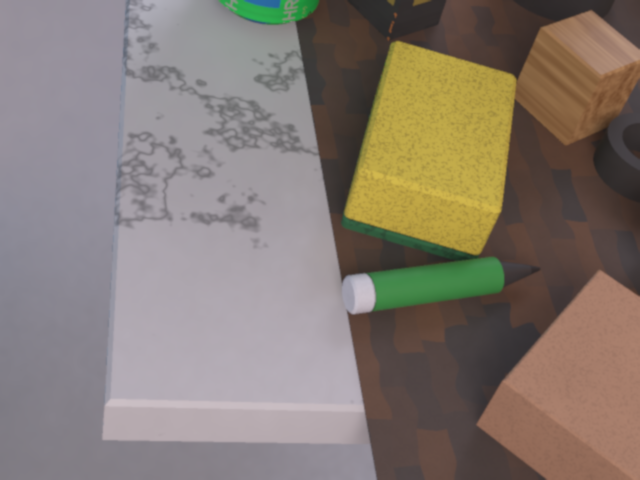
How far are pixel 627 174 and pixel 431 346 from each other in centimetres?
15.2

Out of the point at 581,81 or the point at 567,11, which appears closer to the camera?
the point at 581,81

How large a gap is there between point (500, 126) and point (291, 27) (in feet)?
0.470

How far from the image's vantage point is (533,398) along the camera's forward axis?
0.374 meters

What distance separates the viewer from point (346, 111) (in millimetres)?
512

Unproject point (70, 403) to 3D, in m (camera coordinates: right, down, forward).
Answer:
(-0.351, 0.230, 1.422)

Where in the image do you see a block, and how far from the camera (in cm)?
(578,76), 50.3 cm

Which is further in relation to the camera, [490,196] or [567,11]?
[567,11]

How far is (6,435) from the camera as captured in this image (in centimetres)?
137.1

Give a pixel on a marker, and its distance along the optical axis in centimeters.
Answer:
[430, 283], 42.7 centimeters

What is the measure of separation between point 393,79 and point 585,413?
183 millimetres

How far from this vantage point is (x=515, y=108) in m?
0.540

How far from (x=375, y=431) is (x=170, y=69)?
22.0 centimetres

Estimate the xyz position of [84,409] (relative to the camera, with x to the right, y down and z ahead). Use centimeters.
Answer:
(-33.0, 23.8, 142.0)

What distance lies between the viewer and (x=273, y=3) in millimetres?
528

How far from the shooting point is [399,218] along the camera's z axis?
0.445 metres

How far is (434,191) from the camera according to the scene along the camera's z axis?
431mm

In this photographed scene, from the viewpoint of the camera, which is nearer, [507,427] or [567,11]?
[507,427]

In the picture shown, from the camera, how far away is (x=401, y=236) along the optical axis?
0.454 metres
